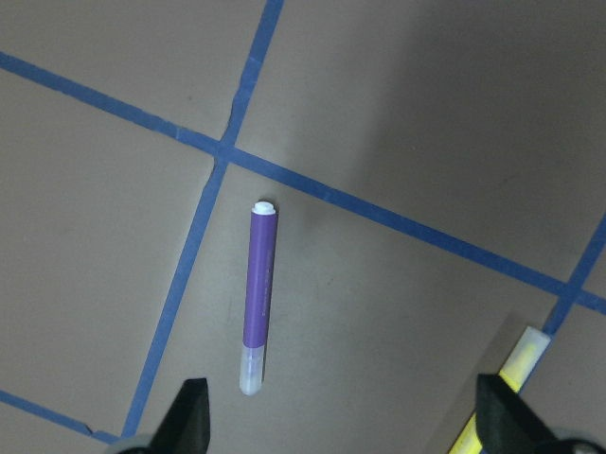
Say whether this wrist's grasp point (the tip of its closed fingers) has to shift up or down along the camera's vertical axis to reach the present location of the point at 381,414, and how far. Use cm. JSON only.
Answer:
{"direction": "down", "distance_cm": 7.6}

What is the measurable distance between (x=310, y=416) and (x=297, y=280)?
10.5 centimetres

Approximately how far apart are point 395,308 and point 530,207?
107mm

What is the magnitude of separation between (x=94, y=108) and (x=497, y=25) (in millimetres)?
249

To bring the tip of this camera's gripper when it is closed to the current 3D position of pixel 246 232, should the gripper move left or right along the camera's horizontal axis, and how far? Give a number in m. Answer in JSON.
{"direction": "left", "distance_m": 0.051}

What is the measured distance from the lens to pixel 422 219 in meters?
0.280

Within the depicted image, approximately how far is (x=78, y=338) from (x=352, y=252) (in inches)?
8.14

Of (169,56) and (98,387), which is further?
(98,387)

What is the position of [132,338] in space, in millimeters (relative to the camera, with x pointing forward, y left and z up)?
(313, 124, -78)

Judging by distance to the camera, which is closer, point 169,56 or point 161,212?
point 169,56

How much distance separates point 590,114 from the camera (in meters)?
0.260

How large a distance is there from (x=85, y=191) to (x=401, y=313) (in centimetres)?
22.6

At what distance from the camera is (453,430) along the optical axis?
313 millimetres

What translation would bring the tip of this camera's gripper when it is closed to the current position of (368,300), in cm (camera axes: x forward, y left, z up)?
(13.5, -3.0, 0.9)

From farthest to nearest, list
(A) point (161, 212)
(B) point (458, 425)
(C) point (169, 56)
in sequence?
(B) point (458, 425) > (A) point (161, 212) > (C) point (169, 56)

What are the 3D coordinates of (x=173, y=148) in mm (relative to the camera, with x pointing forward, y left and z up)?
(280, 84, 52)

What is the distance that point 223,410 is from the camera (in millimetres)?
322

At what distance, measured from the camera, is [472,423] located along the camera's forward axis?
0.990 feet

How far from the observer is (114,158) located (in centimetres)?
28.4

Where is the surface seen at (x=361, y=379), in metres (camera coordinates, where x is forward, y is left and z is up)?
(0.309, -0.039, -0.106)

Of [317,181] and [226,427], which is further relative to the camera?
[226,427]

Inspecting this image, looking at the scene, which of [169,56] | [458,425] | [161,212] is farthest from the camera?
[458,425]

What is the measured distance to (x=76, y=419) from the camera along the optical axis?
332mm

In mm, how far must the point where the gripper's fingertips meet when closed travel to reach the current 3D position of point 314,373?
157

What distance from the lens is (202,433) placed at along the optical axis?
0.136 meters

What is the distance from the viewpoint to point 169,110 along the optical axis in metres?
0.275

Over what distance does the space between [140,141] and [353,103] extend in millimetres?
137
